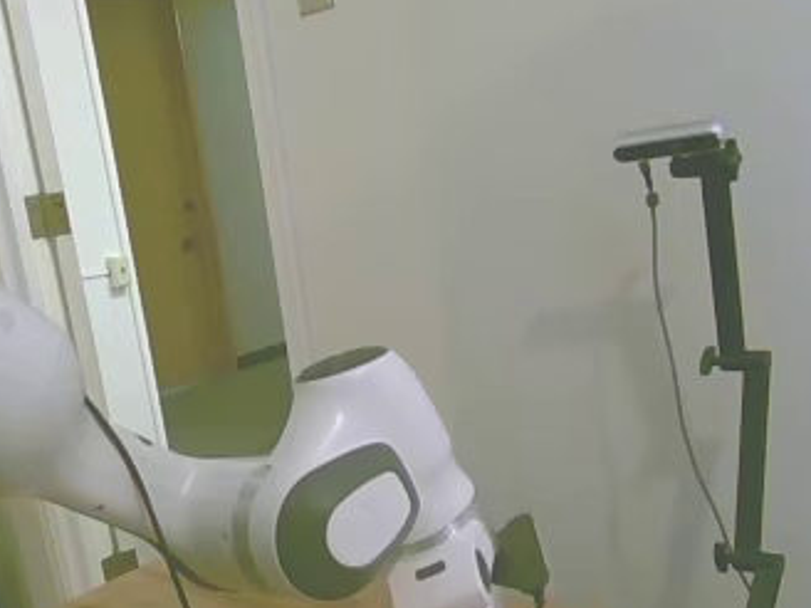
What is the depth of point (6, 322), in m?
0.468
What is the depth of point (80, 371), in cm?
50.9
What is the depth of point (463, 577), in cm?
64.0
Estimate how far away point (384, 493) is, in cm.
61.0
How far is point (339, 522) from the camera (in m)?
0.590
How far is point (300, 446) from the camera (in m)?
0.615
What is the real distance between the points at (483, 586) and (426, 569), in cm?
4.4
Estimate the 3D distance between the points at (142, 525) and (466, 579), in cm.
21.8
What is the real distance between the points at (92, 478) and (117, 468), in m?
0.020
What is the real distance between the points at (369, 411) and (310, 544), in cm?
10.1
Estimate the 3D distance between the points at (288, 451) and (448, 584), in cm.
13.9
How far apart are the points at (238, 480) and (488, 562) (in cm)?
18.2
